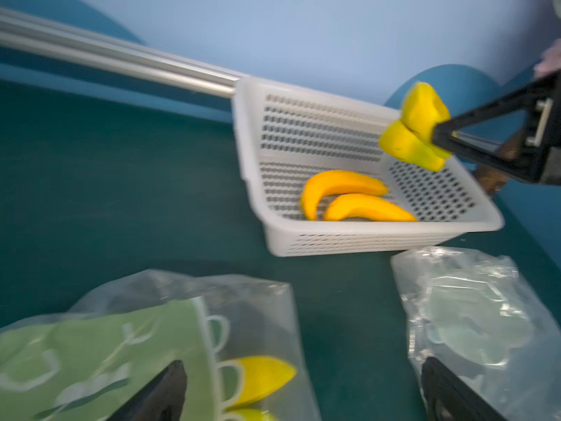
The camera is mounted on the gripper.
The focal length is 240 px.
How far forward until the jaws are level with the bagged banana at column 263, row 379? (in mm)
About 50 mm.
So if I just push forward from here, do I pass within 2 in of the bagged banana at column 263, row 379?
No.
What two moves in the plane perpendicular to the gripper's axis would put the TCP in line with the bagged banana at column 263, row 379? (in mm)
33 mm to the left, 99 mm down.
